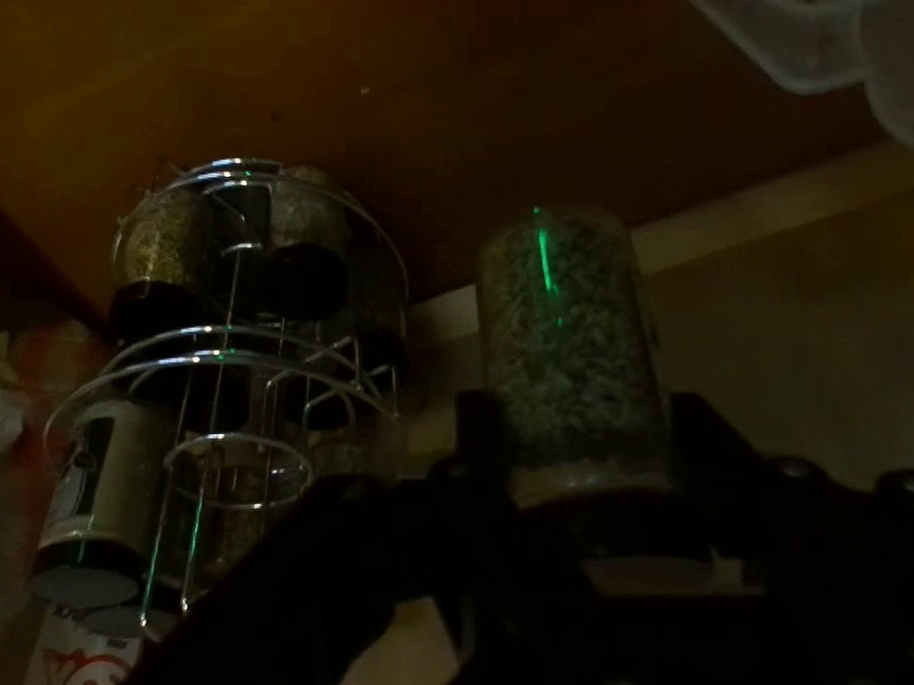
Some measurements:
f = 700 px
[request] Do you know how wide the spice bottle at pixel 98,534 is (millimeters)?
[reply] About 45 millimeters.
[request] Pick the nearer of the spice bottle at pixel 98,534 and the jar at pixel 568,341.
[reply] That would be the jar.
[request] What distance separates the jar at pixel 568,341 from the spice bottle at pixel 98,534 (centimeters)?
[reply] About 24.6 centimeters, straight-line.
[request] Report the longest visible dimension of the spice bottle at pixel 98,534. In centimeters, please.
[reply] 9.5 centimeters or so.
